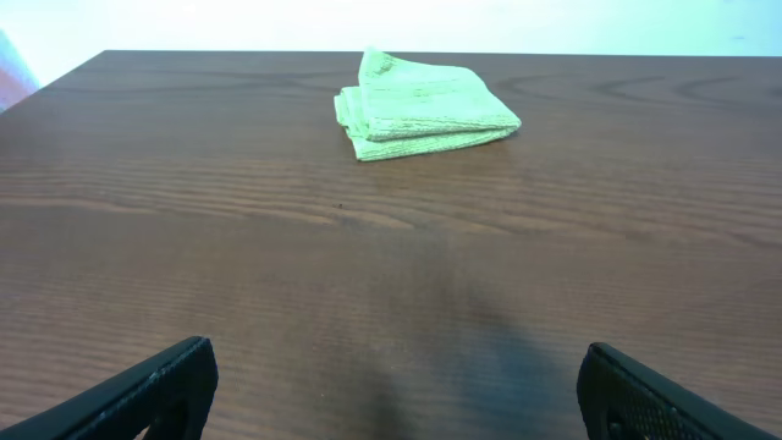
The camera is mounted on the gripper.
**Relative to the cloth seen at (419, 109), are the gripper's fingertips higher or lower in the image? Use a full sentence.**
The gripper's fingertips are lower in the image.

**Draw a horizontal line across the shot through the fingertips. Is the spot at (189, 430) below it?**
Yes.

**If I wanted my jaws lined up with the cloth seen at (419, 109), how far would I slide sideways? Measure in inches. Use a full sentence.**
Seen from the wrist camera, the cloth is offset from the fingertips by 0.9 in right.

